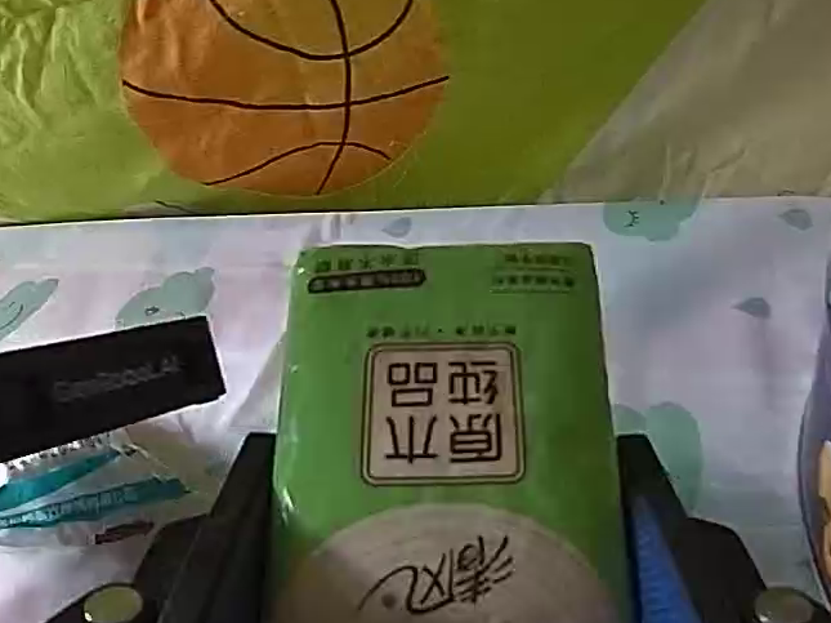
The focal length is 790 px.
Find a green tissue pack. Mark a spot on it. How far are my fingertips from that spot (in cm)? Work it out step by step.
Where the fingertips would meet: at (448, 468), depth ~ 12.9 cm
Green tissue pack: at (450, 541), depth ~ 9.6 cm
Forward = object depth - fingertip depth = 9.6 - 12.9 = -3.3 cm
Right of the fingertips ~ 0.0 cm
Down from the fingertips ~ 0.1 cm
Total distance = sqrt(forward**2 + right**2 + down**2) = sqrt((-3.3)**2 + 0.0**2 + 0.1**2) = 3.3 cm
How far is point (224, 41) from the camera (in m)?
0.314
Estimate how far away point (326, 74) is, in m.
0.323
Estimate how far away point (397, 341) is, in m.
0.115
